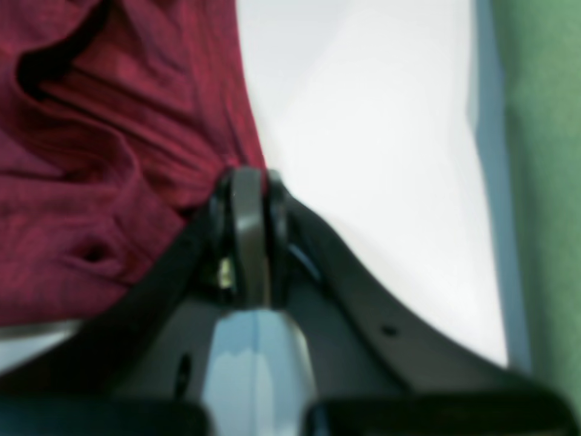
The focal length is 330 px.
Prompt: Could you estimate how far pixel 45,196 is from the camera, in inches?
Response: 4.5

Prompt: Could you estimate how far pixel 0,330 is from the camera, in inches?
Response: 4.4

Prompt: Could you estimate how far pixel 45,237 is from the camera, in inches?
Response: 4.4

